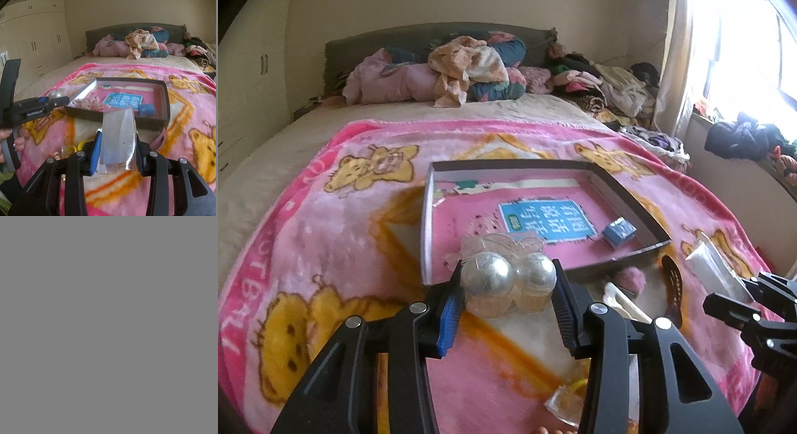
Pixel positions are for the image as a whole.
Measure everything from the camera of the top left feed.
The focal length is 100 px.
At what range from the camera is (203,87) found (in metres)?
0.326

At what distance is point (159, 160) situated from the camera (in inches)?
2.38

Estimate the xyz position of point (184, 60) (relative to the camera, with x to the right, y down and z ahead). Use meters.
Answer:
(0.878, -0.562, 0.842)

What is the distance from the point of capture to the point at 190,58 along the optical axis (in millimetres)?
1013

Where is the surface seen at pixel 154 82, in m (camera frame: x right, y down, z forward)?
(0.182, -0.104, 0.365)

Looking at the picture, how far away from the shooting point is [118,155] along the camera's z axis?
92 millimetres

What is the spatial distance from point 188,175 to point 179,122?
0.703 feet

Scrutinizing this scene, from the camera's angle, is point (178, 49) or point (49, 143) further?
point (178, 49)

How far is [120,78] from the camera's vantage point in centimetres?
42.1

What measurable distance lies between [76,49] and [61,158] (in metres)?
2.991

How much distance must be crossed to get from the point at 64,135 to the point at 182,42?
82.26 inches

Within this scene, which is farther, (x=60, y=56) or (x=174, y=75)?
(x=60, y=56)

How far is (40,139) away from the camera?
9.64 inches

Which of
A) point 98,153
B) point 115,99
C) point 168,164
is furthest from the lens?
point 115,99

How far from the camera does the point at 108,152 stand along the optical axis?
99 mm

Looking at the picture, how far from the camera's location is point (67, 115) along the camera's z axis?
0.323m

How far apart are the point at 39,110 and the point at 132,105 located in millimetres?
252
